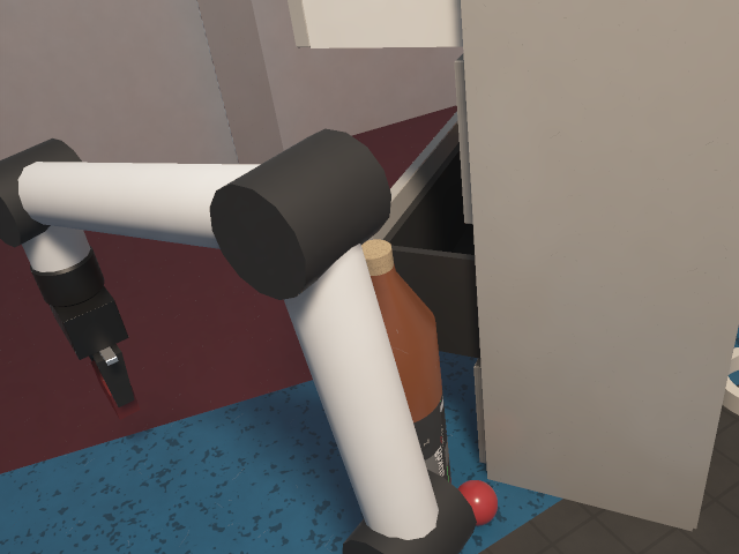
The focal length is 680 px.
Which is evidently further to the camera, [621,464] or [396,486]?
[621,464]

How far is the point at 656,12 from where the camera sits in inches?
16.44

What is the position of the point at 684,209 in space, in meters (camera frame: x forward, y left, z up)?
(0.478, -0.220, 0.047)

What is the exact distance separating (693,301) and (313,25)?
359 mm

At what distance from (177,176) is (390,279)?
190 millimetres

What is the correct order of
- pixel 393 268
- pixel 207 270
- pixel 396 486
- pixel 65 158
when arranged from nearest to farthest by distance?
1. pixel 396 486
2. pixel 393 268
3. pixel 65 158
4. pixel 207 270

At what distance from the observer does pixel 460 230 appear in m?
0.832

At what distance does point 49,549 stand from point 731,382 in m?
0.765

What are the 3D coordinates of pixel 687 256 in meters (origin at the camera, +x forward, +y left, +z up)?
(0.496, -0.231, 0.015)

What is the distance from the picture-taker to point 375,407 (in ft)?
1.438

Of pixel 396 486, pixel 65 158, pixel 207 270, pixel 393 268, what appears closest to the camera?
pixel 396 486

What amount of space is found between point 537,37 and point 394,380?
0.807ft

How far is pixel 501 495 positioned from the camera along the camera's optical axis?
70.9cm

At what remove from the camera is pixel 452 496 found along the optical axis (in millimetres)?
521

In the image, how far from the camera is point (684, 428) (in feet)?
1.914

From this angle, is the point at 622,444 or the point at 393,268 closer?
the point at 393,268

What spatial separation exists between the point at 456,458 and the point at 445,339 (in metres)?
0.172

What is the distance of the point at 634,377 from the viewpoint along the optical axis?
0.576 metres

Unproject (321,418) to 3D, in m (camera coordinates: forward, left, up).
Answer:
(0.837, 0.059, -0.173)

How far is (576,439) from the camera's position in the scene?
642mm

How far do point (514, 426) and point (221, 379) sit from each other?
1772mm

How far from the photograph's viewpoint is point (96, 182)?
503 mm

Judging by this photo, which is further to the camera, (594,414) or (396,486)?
(594,414)
